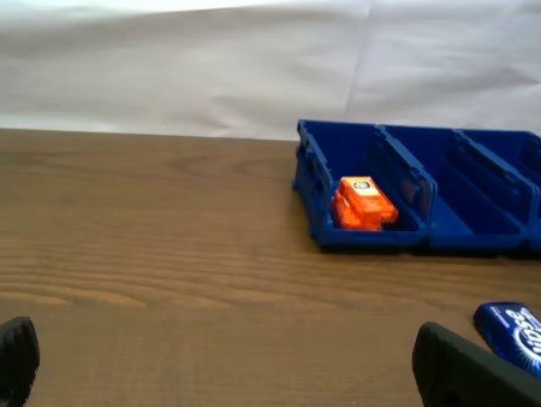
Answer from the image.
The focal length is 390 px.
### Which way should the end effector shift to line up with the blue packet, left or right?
right

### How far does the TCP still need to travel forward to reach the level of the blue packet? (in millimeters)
146 millimeters

